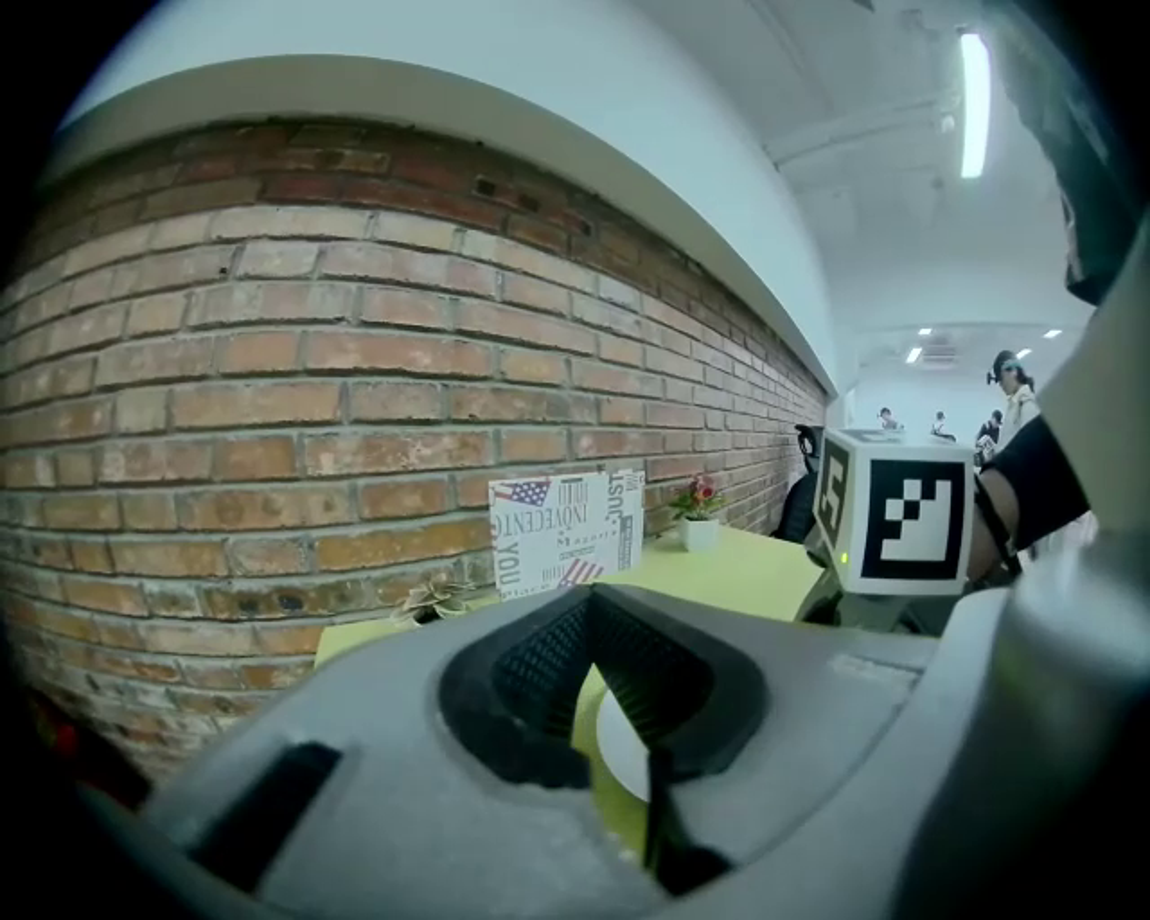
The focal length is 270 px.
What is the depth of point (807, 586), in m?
0.333
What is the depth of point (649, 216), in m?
0.437
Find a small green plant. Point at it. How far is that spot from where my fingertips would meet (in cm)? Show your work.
Where the fingertips would meet: at (602, 580), depth ≈ 11.0 cm
Small green plant: at (701, 500), depth ≈ 49.5 cm
Forward = object depth − fingertip depth = 49.5 − 11.0 = 38.5 cm
Right of the fingertips ≈ 22.0 cm
Down from the fingertips ≈ 3.3 cm
Total distance = √(forward² + right² + down²) = √(38.5² + 22.0² + 3.3²) = 44.5 cm
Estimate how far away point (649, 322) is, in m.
0.533
